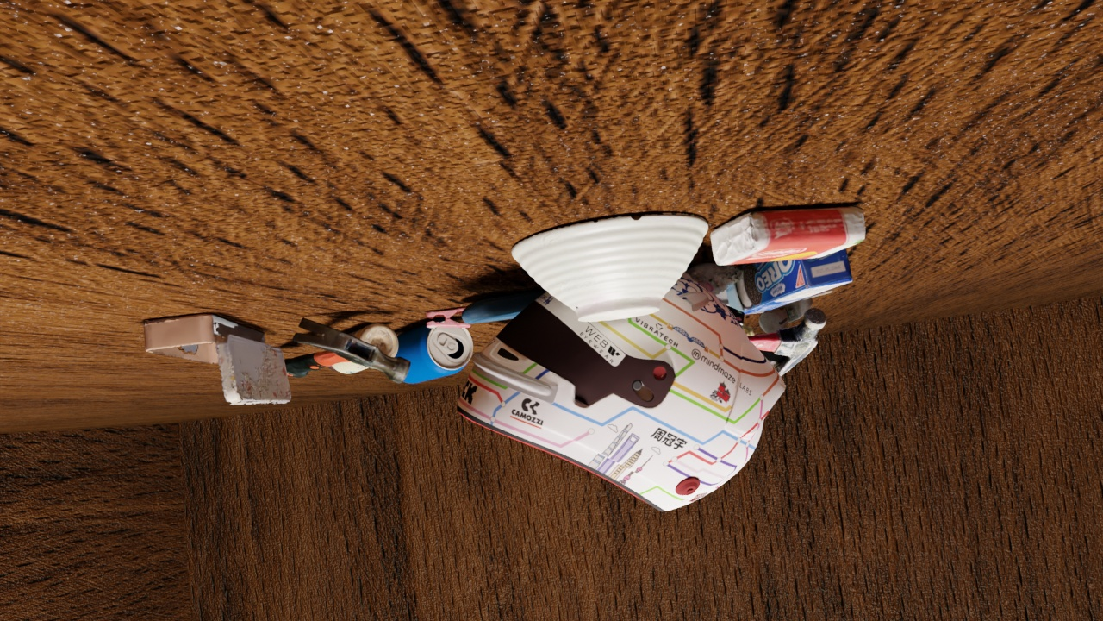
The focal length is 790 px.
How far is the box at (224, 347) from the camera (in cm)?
91.5
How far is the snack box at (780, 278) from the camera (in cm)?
91.4
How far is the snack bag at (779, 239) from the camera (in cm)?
70.9
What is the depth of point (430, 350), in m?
1.10
